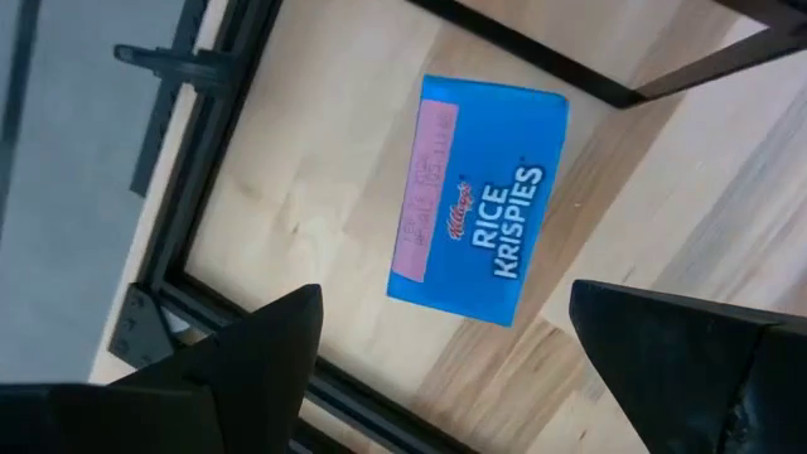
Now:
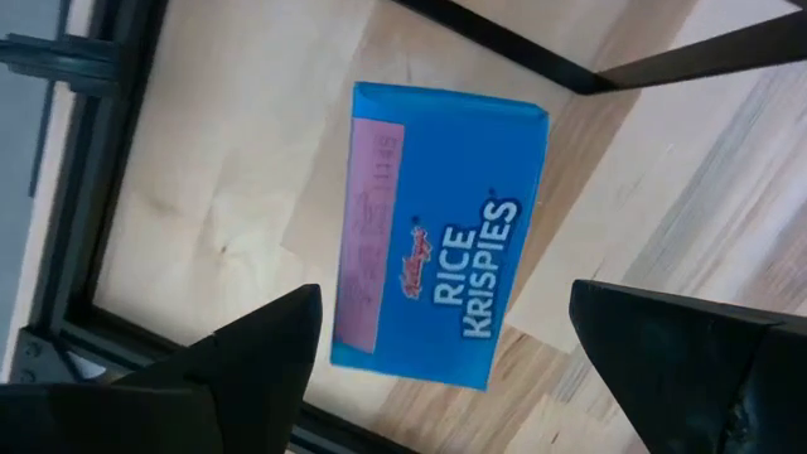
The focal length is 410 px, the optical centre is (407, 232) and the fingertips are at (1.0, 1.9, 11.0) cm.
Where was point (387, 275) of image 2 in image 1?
[437, 219]
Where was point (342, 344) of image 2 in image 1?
[398, 276]
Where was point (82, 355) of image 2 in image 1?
[173, 311]
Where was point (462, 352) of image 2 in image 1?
[491, 289]
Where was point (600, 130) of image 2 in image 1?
[635, 141]
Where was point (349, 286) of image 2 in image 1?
[407, 228]
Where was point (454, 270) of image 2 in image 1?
[489, 219]
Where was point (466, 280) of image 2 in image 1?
[498, 228]
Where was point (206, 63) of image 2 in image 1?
[298, 73]
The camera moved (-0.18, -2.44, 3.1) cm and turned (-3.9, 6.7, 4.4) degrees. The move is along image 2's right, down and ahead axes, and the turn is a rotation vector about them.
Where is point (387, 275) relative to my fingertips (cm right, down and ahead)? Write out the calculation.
Same point in image 1: (437, 219)
Lens distortion: small
Corrected for the turn = (437, 219) rotated by (3.9, -6.7, -4.4) degrees = (387, 191)
Shift in y = 191 − 275 = -84 px
Pixels from centre = 191 − 232 = -41 px
Depth = (focal length × move down − pixels from centre × move ahead) / shift = (410 × (-2.44) − (-41) × 3.1) / (-84) = (-1000.4 − (-127.1)) / (-84) = -873.3 / (-84) = 10.4 cm
Right of the camera = (x − centre x) × depth / focal length = (387 − 407) × 10.4 / 410 = -0.5 cm
Down from the camera = (y − centre y) × depth / focal length = (275 − 232) × 10.4 / 410 = 1.1 cm
Offset = (right, down, depth) − fingertips = (-0.5, 1.1, 10.4) − (1.0, 1.9, 11.0) = (-1.5, -0.8, -0.6) cm
Would closing now pinch that exact spot? yes
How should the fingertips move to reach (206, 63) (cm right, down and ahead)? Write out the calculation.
Same point in image 1: (298, 73)
Lens distortion: small
Corrected for the turn = (298, 73) rotated by (3.9, -6.7, -4.4) degrees = (227, 44)
Shift in x = 227 − 206 = 21 px
Pixels from centre = 227 − 407 = -180 px
Depth = (focal length × move right − pixels from centre × move ahead) / shift = (410 × (-0.18) − (-180) × 3.1) / 21 = (-73.8 − (-558)) / 21 = 484.2 / 21 = 23.1 cm
Right of the camera ≈ -11.4 cm
Down from the camera ≈ -9.6 cm
Offset = (right, down, depth) − fingertips = (-11.4, -9.6, 23.1) − (1.0, 1.9, 11.0) = (-12.4, -11.5, 12.1) cm
Would closing now pinch that exact spot? no
